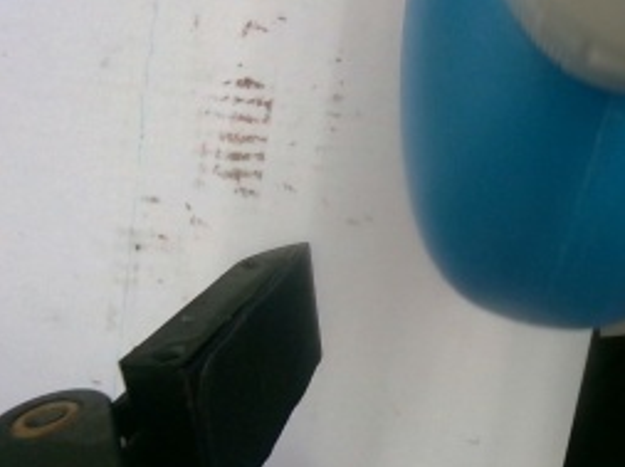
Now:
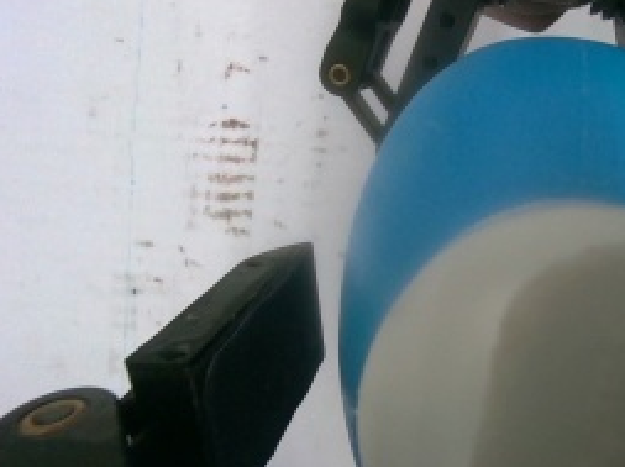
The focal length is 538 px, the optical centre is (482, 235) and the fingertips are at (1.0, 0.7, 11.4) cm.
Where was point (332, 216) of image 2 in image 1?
[343, 182]
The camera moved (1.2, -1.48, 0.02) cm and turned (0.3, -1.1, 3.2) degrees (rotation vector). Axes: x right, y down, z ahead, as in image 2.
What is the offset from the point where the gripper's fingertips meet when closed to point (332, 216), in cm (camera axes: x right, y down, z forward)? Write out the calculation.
In image 1: (343, 182)
Lens distortion: small
Without the rotation = (343, 182) rotated by (-0.3, 1.1, -3.2) degrees = (351, 193)
Shift in y = 193 - 216 = -23 px
Pixels from centre = 193 - 235 = -42 px
Depth = (focal length * move down - pixels from centre * move ahead) / shift = (538 * (-1.48) - (-42) * 0.02) / (-23) = (-796.24 - (-0.84)) / (-23) = -795.4 / (-23) = 34.6 cm
Right of the camera = (x - centre x) * depth / focal length = (332 - 482) * 34.6 / 538 = -9.6 cm
Down from the camera = (y - centre y) * depth / focal length = (216 - 235) * 34.6 / 538 = -1.2 cm
From the fingertips = (right, down, depth) - fingertips = (-9.6, -1.2, 34.6) - (1.0, 0.7, 11.4) = (-10.6, -1.9, 23.2) cm
Between the fingers? no
